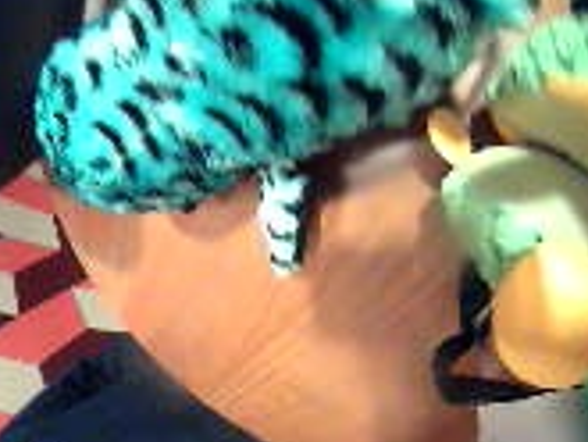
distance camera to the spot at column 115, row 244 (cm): 19.7
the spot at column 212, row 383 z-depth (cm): 18.2
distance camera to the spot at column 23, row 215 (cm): 116.0
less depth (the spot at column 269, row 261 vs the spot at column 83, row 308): spot at column 269, row 261
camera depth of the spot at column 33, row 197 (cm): 128.1
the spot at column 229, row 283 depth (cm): 14.8
